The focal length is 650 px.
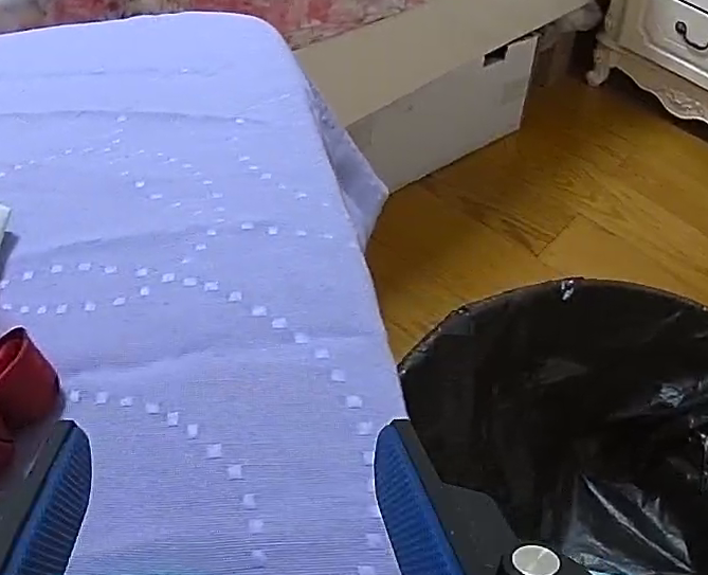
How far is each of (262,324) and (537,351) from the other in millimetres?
182

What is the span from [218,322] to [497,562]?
122 mm

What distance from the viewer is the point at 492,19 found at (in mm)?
1132

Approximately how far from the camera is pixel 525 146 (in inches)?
55.37

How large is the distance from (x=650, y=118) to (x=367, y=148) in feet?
3.06

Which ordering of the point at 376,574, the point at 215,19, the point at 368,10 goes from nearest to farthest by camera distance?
the point at 376,574 → the point at 215,19 → the point at 368,10

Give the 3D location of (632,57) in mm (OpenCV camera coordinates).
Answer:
(751, -583, 1530)

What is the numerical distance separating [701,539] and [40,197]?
1.179 feet

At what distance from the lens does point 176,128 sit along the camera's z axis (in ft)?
0.83

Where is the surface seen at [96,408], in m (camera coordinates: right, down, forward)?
(-0.067, 0.032, 0.161)

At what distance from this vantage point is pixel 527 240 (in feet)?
3.92

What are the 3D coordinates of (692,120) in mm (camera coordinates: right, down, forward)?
(949, -441, 1584)

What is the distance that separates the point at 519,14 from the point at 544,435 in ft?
3.57

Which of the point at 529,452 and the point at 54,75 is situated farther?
the point at 529,452

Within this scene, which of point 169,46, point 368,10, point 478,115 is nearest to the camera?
point 169,46

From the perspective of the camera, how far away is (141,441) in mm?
156

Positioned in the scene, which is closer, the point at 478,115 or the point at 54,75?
the point at 54,75

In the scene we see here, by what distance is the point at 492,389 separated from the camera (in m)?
0.31

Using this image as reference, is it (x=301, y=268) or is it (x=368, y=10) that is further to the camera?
(x=368, y=10)

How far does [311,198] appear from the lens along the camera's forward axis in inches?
8.96

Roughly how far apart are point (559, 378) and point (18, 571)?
305mm

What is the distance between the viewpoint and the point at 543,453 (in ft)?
1.15

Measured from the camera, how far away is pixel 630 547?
0.33 metres
